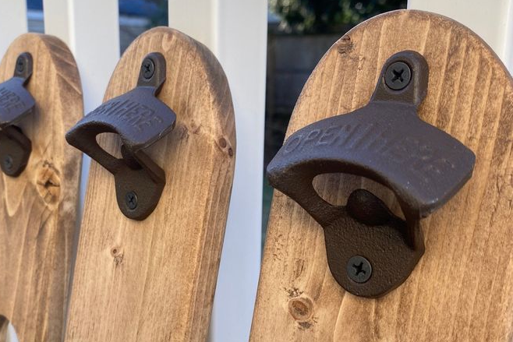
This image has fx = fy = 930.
Q1. How much jaw opening does the cast iron bottle opener near (x=382, y=160) require?
[A] 3.1 centimetres [B] 6.2 centimetres
A1. [B] 6.2 centimetres

